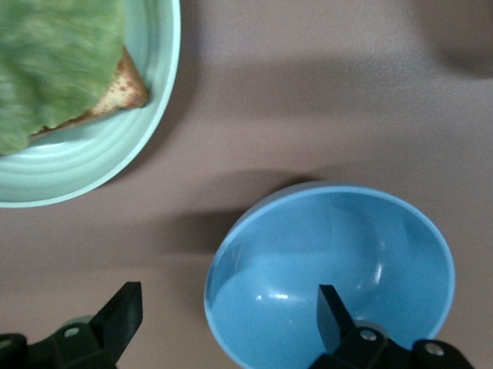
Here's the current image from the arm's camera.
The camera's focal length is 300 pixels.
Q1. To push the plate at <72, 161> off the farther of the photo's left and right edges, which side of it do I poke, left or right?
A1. left

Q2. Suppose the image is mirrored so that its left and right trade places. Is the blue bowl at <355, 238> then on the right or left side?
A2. left

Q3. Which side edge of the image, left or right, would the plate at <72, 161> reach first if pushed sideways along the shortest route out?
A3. left

